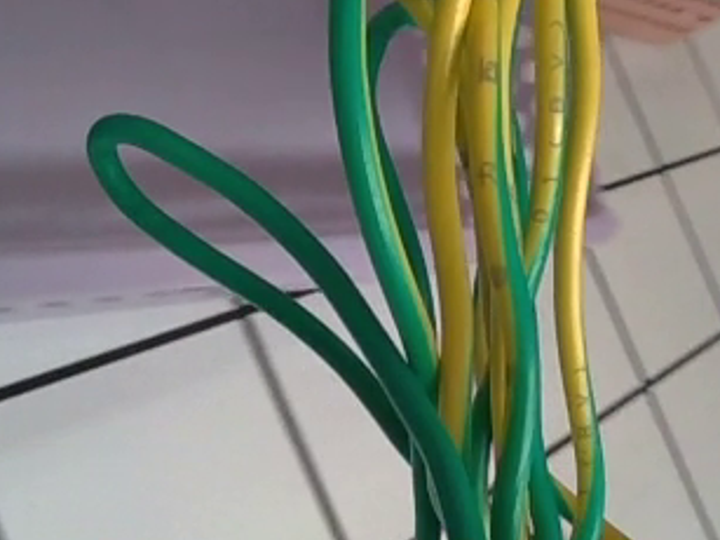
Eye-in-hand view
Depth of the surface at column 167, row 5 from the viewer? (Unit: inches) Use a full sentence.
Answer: The estimated depth of the surface at column 167, row 5 from the camera is 13.6 inches.
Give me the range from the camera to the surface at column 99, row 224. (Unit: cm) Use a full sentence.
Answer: In this image, the depth of the surface at column 99, row 224 is roughly 30.1 centimeters.
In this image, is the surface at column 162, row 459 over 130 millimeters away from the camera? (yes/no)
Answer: yes
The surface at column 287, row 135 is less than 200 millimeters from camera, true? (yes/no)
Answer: no
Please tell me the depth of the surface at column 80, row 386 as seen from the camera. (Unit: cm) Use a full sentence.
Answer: The distance from the camera to the surface at column 80, row 386 is 28.3 centimeters.
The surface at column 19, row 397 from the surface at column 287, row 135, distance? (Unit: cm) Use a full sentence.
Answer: Measured in 3D, the distance from the surface at column 19, row 397 to the surface at column 287, row 135 is 14.1 centimeters.
